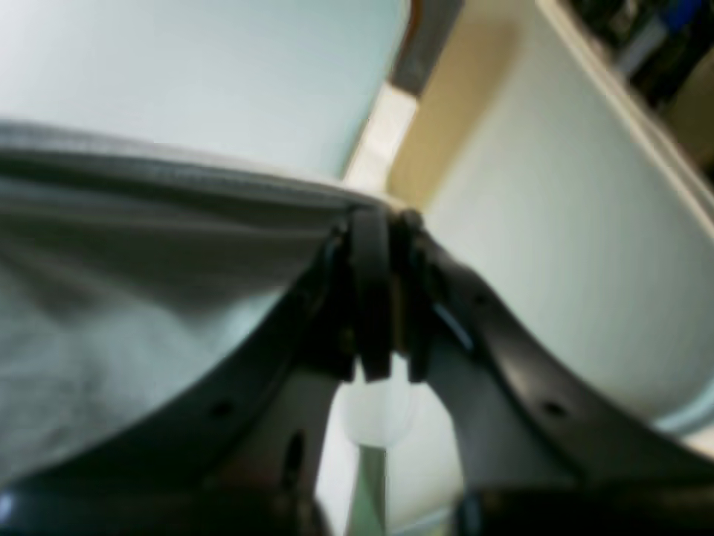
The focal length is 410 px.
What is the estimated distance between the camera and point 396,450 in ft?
1.757

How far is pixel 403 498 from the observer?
0.481 metres

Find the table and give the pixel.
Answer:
[175,68]

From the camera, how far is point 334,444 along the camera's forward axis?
53.8cm

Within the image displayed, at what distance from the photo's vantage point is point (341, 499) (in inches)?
19.63

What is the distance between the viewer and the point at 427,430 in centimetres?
49.0

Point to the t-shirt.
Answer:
(102, 282)

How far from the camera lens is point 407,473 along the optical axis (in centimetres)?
49.5
